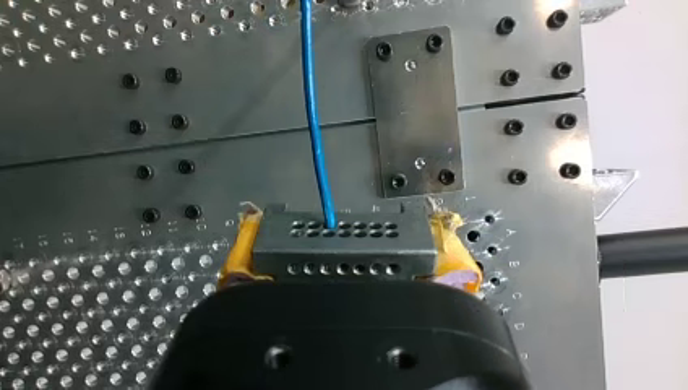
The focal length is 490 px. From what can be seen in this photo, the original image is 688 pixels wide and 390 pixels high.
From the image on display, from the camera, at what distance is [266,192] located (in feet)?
1.074

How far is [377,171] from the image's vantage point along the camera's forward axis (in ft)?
1.048

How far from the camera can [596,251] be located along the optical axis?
12.36 inches

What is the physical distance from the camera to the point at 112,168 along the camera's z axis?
0.340m

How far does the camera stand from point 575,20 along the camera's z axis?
0.298 meters

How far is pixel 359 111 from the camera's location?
12.65 inches

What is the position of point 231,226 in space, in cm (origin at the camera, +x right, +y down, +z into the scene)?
(-7.8, 1.2, 33.2)

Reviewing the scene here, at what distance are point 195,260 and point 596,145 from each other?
0.934 feet

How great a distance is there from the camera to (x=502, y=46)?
307mm

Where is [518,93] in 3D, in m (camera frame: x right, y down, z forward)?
(0.108, -0.072, 0.308)

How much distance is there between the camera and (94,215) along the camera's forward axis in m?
0.345

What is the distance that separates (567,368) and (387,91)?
0.714 feet

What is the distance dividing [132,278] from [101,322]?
0.041 meters

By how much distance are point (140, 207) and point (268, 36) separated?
14.6 centimetres
